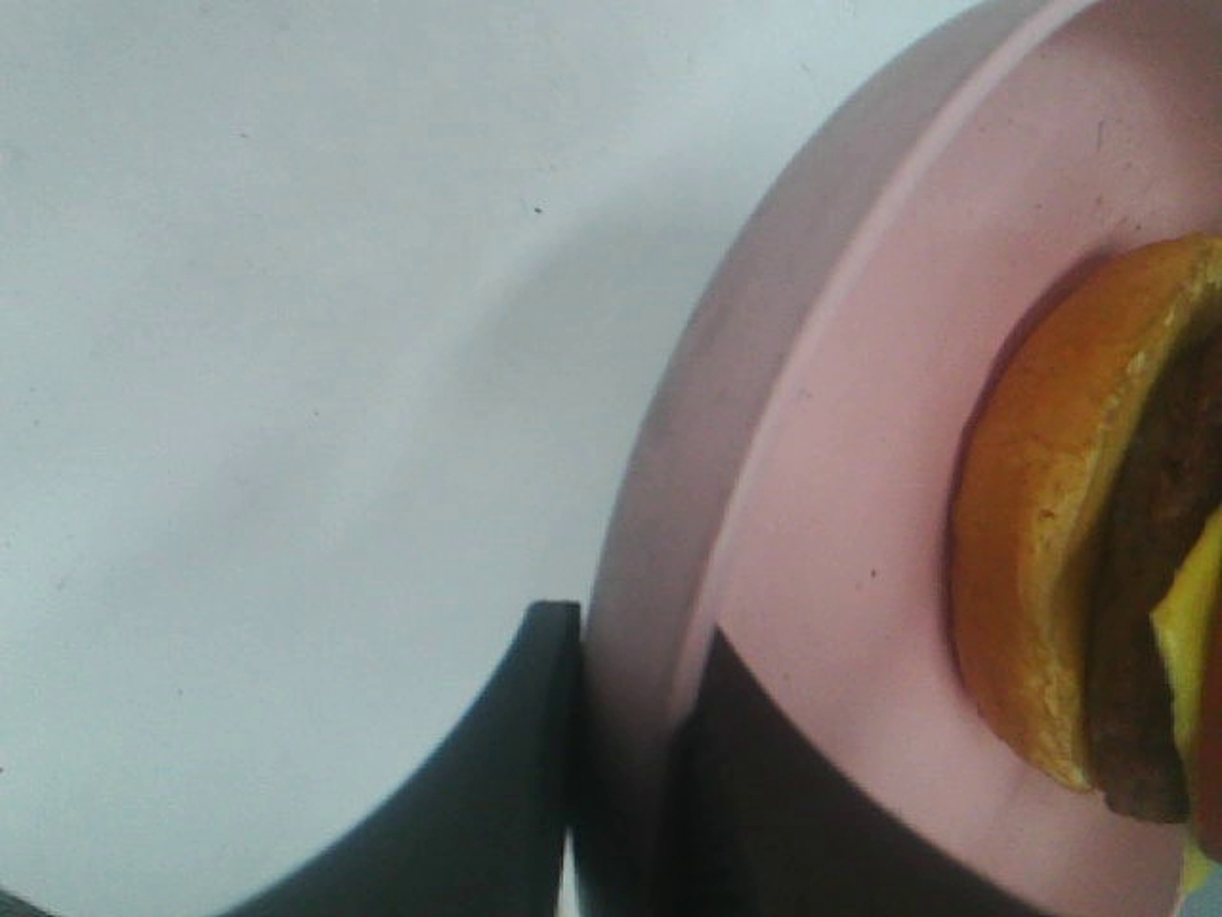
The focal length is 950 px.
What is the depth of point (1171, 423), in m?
0.147
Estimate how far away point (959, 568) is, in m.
0.152
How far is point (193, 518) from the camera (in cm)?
23.0
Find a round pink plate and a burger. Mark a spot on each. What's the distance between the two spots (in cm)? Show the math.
Round pink plate: at (1041, 138), depth ≈ 13.7 cm
Burger: at (1089, 495), depth ≈ 14.3 cm
Offset across the image ≈ 5.2 cm
Depth offset = 14.3 - 13.7 = 0.6 cm
Distance = sqrt(offset across the image^2 + depth offset^2) = sqrt(5.2^2 + 0.6^2) = 5.2 cm
